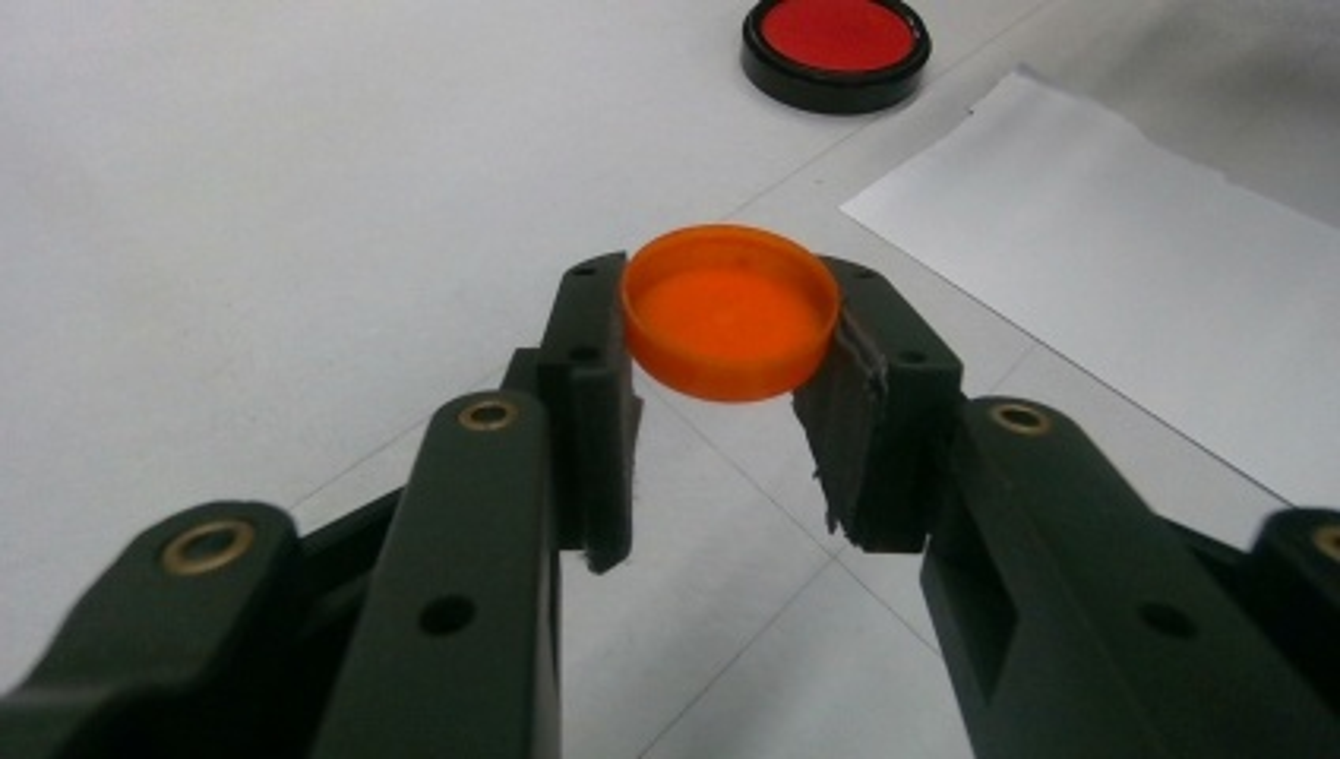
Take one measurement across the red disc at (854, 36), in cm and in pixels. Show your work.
Actual size: about 5.4 cm
Opposite edges: (766, 36), (911, 36)
Size in the image = 911 - 766 = 145 px
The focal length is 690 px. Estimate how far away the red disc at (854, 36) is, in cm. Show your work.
Depth = focal length * actual size / size in the image = 690 * 5.4 / 145 = 25.7 cm
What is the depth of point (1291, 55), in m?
0.267
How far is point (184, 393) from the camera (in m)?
0.175
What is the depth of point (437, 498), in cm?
6.4
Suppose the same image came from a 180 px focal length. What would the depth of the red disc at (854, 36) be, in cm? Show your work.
Depth = focal length * actual size / size in the image = 180 * 5.4 / 145 = 6.7 cm
